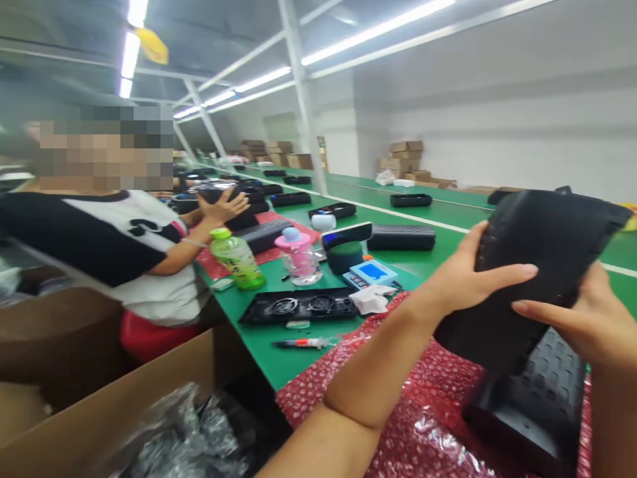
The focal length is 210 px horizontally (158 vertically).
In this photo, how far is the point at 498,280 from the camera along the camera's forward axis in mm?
139

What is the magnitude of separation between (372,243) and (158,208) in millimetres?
684

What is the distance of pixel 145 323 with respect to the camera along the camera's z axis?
0.975 m

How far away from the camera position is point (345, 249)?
1.797ft

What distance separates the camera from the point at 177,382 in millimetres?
661

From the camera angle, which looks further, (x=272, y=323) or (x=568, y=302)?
(x=272, y=323)

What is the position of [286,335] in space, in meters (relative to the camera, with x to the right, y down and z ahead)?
(-0.057, 0.244, 0.433)

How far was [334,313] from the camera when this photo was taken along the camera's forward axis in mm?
450

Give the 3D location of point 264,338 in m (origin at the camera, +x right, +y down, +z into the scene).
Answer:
(-0.094, 0.247, 0.435)

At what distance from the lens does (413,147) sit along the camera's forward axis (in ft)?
10.951

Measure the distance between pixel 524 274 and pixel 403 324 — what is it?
0.404 feet

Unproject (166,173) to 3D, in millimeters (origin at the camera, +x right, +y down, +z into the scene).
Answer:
(-369, -222, 678)

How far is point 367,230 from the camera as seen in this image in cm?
56.4

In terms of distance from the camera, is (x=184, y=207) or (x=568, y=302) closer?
(x=568, y=302)

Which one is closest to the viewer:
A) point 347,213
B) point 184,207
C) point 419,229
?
point 419,229

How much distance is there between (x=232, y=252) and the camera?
52.5cm

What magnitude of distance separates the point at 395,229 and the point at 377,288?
307 millimetres

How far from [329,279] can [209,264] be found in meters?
0.411

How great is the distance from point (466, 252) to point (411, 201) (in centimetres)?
105.3

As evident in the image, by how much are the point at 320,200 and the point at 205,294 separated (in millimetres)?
874

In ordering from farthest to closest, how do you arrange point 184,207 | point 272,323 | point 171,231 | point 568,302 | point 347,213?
point 184,207
point 347,213
point 171,231
point 272,323
point 568,302

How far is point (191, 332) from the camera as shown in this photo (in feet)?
2.868

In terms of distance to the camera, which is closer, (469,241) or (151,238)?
(469,241)
